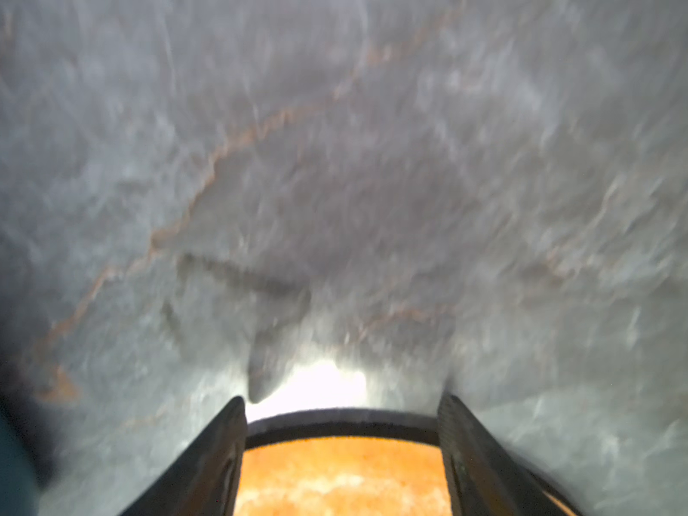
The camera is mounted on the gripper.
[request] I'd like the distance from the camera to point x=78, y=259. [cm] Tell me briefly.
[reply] Maybe 8.6cm.
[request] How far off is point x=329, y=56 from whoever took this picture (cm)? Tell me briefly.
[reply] Its depth is about 6.8cm.
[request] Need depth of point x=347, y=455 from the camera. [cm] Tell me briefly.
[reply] Close to 9.8cm.
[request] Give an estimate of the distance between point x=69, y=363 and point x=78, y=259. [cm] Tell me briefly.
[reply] approx 3.7cm
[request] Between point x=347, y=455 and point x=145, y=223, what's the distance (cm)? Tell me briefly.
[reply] Estimated: 9.3cm.
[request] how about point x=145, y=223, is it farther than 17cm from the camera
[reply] no
